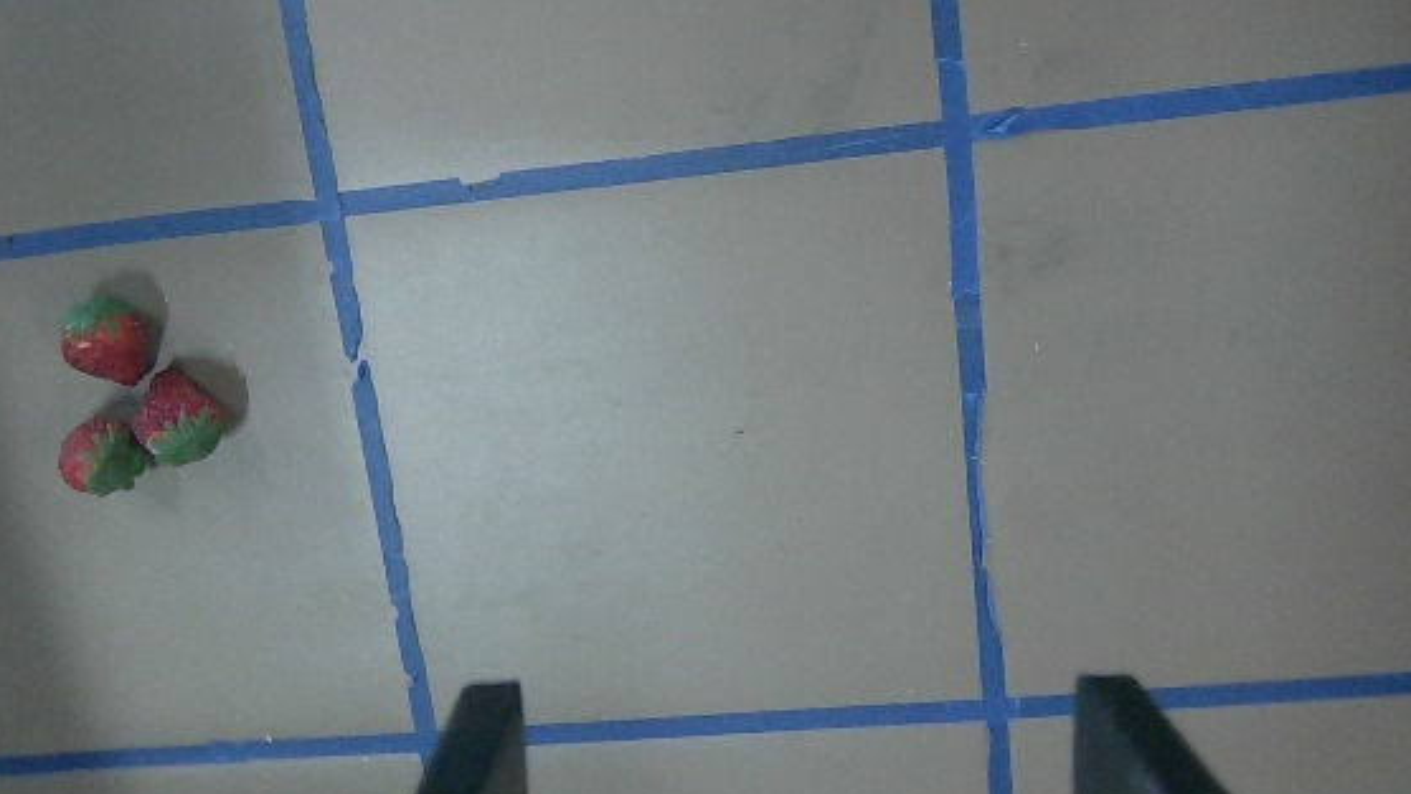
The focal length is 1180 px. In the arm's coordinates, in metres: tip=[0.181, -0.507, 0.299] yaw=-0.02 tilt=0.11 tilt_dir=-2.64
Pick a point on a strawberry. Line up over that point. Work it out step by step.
Strawberry: at (107, 341)
Spot straight below the gripper: (818, 331)
Error right in the picture ≈ -0.274 m
Error up in the picture ≈ 0.003 m
Picture right, in the arm's axes = (cos(yaw), sin(yaw)) = (cos(-0.02), sin(-0.02)) = (1.000, -0.020)
Picture up, in the arm's axes = (-sin(yaw), cos(yaw)) = (0.020, 1.000)
Move = error right × picture right + error up × picture up = -0.274 × (1.000, -0.020) + 0.003 × (0.020, 1.000) = (-0.274, 0.008) m
Goal = tip + move = (0.181, -0.507) + (-0.274, 0.008) = (-0.093, -0.499) m
Distance to move = √((-0.274)² + 0.008²) = 0.274 m
Already lined up (within 0.02 m)? 0.274 ≥ 0.02, so no
